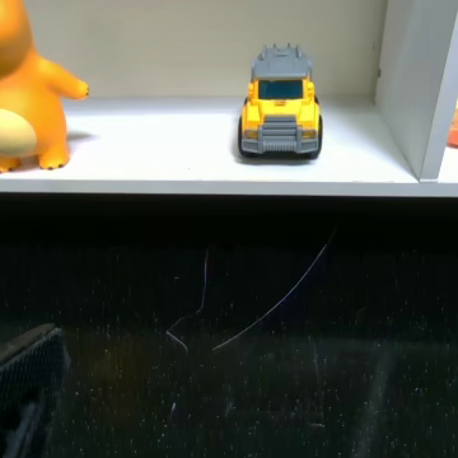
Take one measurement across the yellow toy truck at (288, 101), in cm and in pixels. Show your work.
Real size ≈ 5.4 cm
Edges: (244, 101), (318, 101)
Size in the image = 318 - 244 = 74 px
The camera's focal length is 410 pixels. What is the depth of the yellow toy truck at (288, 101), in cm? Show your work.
Distance = focal length · real size / size in the image = 410 · 5.4 / 74 = 29.9 cm
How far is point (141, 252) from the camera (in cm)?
38.9
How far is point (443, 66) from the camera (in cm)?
25.5
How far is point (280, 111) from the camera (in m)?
0.295
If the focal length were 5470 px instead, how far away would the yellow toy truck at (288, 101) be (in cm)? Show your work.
Distance = focal length · real size / size in the image = 5470 · 5.4 / 74 = 399.2 cm
